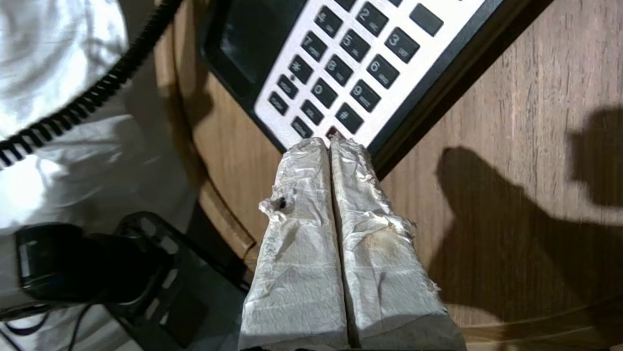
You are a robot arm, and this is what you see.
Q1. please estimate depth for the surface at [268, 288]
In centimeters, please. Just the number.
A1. 7.4

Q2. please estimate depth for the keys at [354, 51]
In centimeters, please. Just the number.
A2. 21.8

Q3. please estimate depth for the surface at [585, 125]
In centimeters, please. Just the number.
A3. 19.6

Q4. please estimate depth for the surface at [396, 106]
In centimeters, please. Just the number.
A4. 21.2

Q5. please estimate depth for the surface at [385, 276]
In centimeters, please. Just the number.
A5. 7.8

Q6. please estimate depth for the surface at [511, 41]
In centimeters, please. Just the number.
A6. 20.8

